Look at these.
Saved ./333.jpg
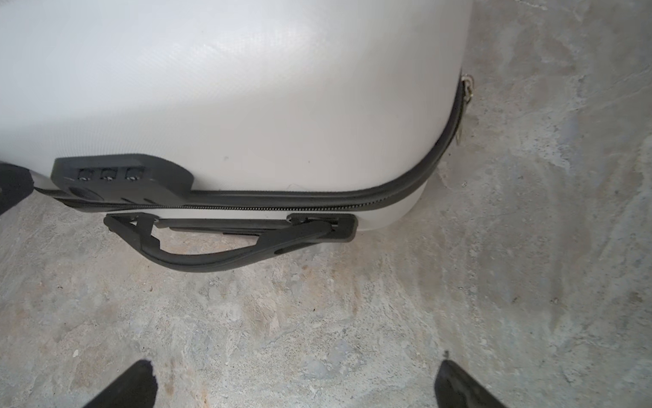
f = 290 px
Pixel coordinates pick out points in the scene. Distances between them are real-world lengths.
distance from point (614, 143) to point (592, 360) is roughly 0.14 m
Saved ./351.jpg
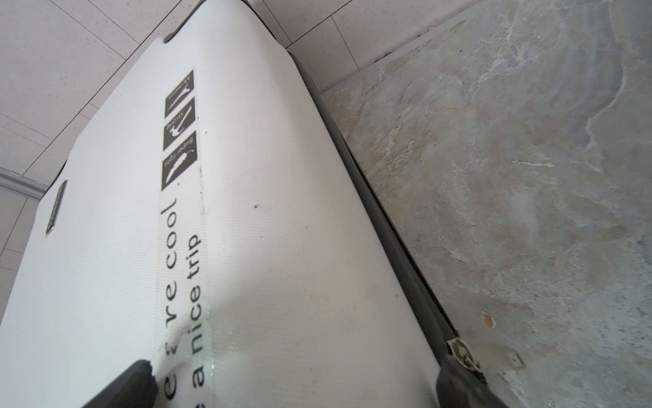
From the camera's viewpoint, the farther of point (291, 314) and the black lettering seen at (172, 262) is the black lettering seen at (172, 262).
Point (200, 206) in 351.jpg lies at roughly 0.12 m from the camera.
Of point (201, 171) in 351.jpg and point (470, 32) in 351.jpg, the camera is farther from point (470, 32) in 351.jpg.
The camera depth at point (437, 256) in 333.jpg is 0.24 m.
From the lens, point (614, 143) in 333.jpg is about 0.24 m away.
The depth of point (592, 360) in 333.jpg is 0.21 m.
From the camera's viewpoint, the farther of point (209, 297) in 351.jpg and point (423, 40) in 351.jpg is point (423, 40) in 351.jpg.
